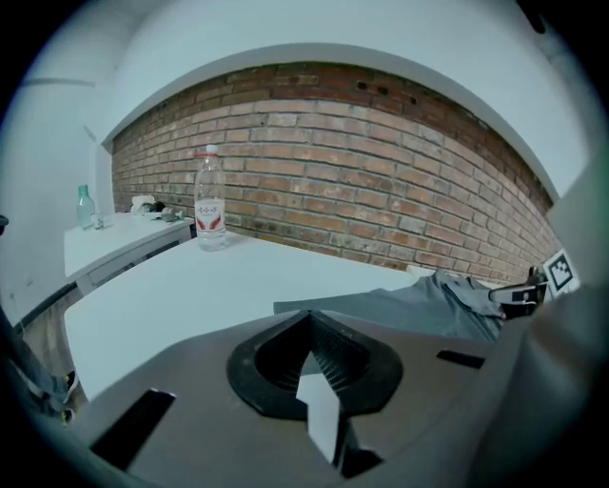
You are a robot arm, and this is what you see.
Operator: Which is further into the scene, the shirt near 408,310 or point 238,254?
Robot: Point 238,254.
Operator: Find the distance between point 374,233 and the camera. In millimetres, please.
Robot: ~513 millimetres.
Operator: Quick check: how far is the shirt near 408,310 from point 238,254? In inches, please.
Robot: ~19.1 inches.
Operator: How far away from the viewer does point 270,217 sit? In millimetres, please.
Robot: ~555 millimetres.
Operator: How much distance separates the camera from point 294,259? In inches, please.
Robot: ~17.3 inches.
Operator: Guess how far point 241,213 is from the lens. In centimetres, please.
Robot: ~56.9 centimetres.
